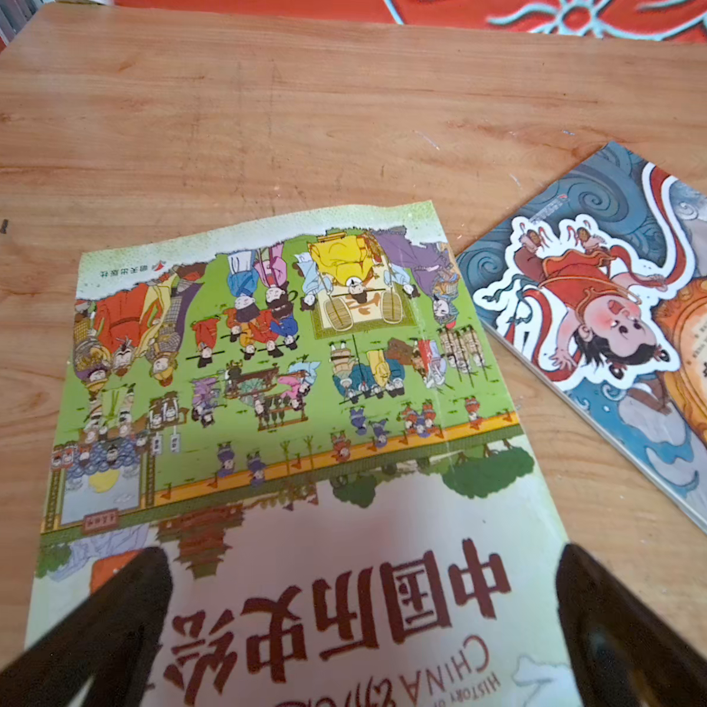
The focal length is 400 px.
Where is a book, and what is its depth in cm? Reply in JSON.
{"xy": [290, 435], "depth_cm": 16.2}
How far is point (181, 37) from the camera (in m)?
0.324
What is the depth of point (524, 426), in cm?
17.5
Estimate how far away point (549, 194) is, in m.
0.241
